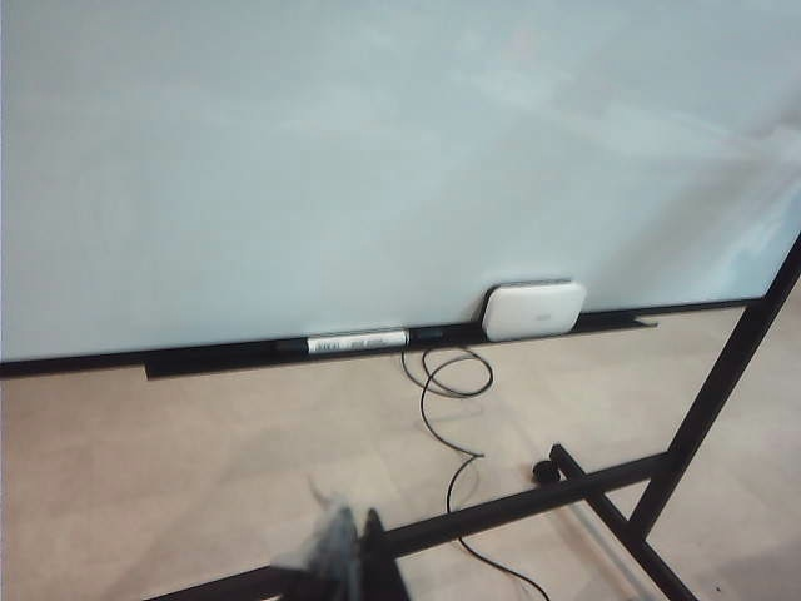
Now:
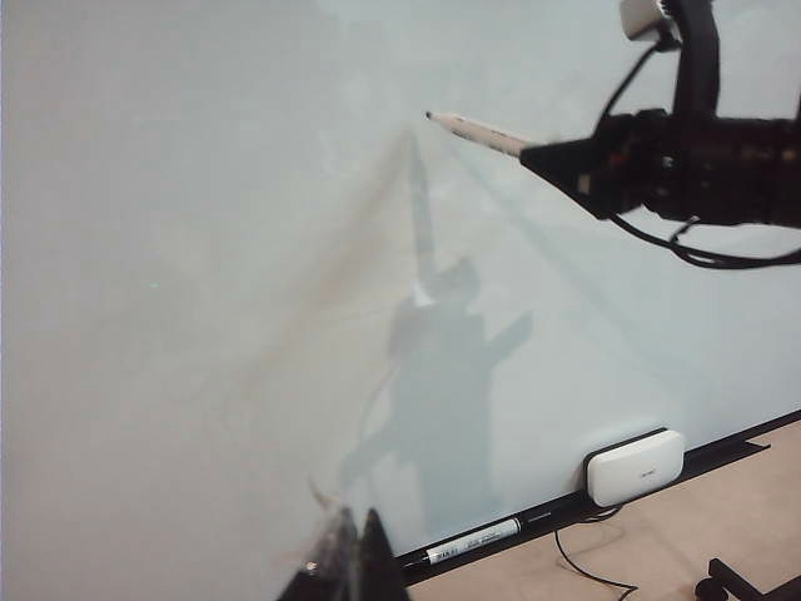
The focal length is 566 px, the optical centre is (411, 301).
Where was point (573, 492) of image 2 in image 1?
[469, 321]
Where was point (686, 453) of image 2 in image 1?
[581, 314]
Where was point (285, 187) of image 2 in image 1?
out of view
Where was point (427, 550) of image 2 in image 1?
[308, 339]
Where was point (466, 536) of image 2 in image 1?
[352, 336]
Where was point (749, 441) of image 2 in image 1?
[640, 319]
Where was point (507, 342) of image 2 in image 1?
[448, 131]
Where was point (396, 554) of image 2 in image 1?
[273, 338]
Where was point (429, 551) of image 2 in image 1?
[310, 341]
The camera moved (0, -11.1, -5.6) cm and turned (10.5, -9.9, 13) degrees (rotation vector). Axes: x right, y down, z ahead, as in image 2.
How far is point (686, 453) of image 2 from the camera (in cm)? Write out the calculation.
In image 1: (581, 314)
Lens distortion: small
With the camera's turn undone = (581, 314) rotated by (-10.5, 9.9, -13) degrees = (708, 369)
Shift in y = 369 − 453 = -84 px
Pixels from centre = 369 − 301 = 68 px
Depth = (focal length × move down − pixels from centre × move ahead) ÷ shift = (566 × (-11.1) − 68 × (-5.6)) ÷ (-84) = (-6282.6 − (-380.8)) ÷ (-84) = -5901.8 ÷ (-84) = 70.3 cm
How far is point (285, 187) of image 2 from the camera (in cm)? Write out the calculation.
In image 1: out of view, so can't triangulate
Estimated depth ≈ 44.7 cm
